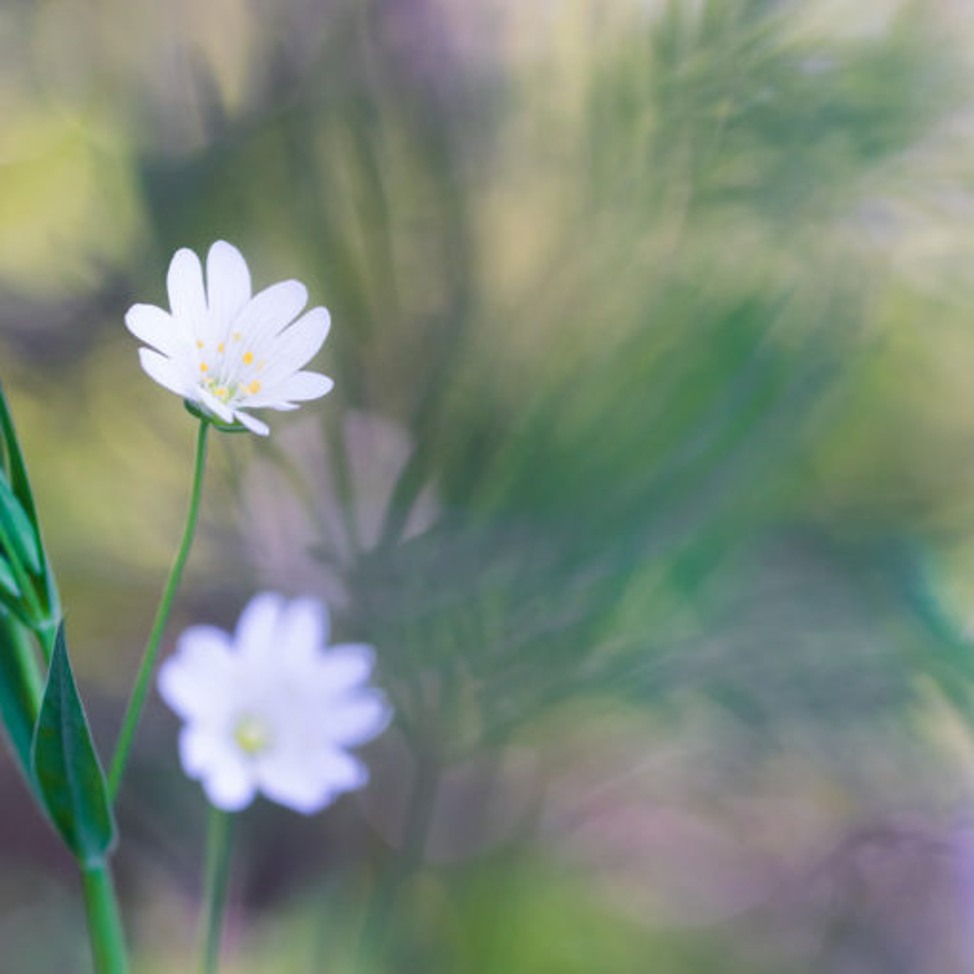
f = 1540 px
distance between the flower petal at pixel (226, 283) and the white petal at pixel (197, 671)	5.0 centimetres.
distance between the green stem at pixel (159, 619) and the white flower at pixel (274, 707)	4.8 centimetres.
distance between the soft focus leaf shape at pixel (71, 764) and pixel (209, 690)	3.3 centimetres.
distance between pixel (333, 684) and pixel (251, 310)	5.3 centimetres.
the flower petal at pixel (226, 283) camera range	14.4 centimetres.
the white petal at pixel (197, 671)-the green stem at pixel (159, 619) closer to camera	The green stem.
